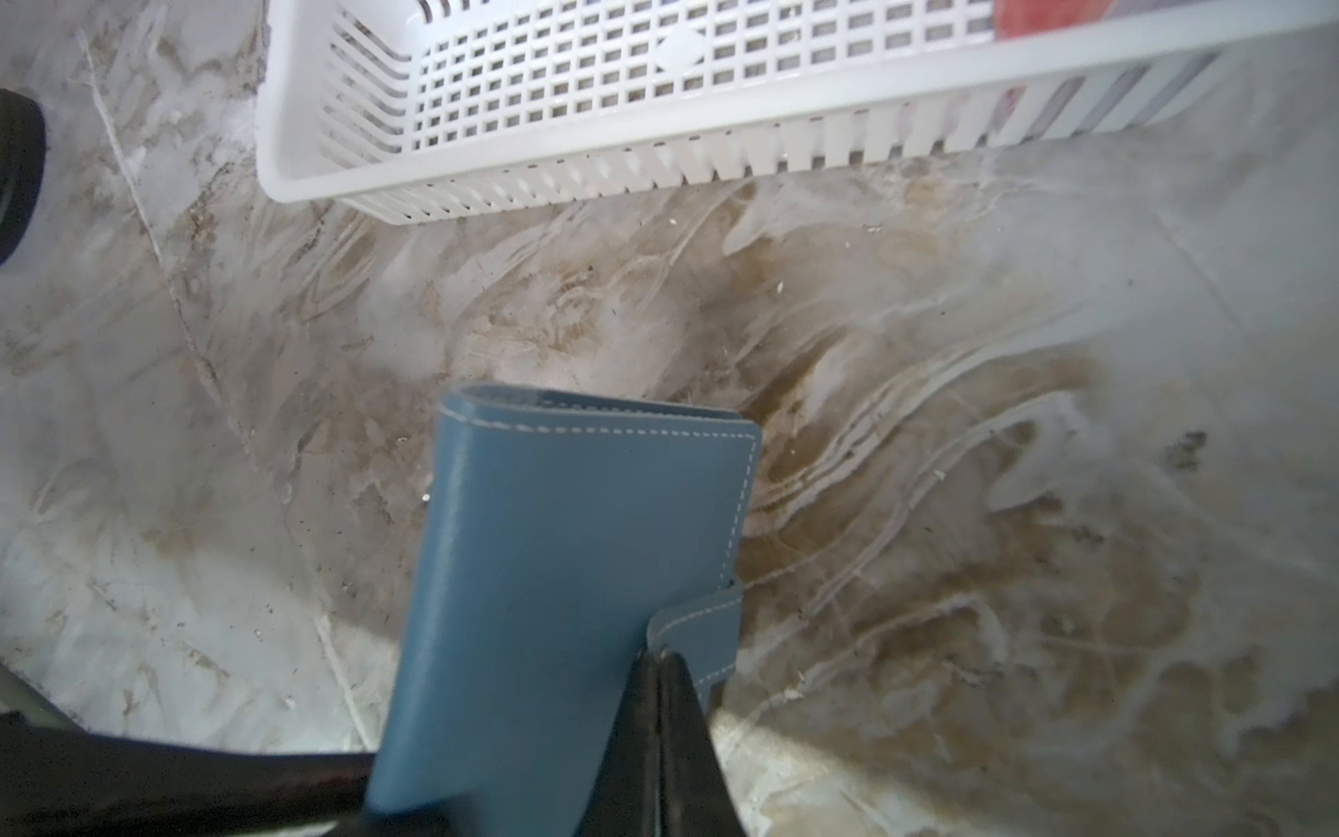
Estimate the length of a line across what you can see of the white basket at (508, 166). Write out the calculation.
True span ≈ 25.8 cm
Opposite edges: (256, 112), (1179, 112)
Span in pixels = 1179 − 256 = 923 px
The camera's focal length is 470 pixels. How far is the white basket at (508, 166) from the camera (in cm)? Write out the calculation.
Depth = focal length × true span / span in pixels = 470 × 25.8 / 923 = 13.1 cm
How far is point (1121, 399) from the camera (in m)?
0.106
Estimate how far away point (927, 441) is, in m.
0.119
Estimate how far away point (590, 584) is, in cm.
8.5
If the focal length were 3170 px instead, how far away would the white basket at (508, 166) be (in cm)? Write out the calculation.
Depth = focal length × true span / span in pixels = 3170 × 25.8 / 923 = 88.6 cm
